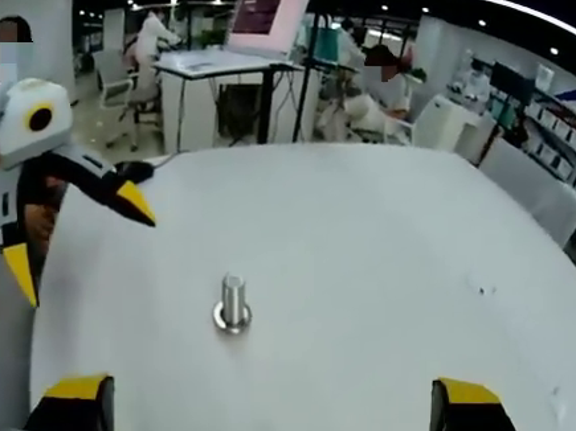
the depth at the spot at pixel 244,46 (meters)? 0.714m from the camera.
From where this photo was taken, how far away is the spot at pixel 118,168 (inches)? It's about 16.3in away.
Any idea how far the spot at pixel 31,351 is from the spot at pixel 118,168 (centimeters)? The distance is about 32.8cm.
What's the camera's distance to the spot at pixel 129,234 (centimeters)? Looks like 33.6cm.
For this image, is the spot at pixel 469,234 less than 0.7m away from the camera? Yes
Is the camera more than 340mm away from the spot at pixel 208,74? Yes
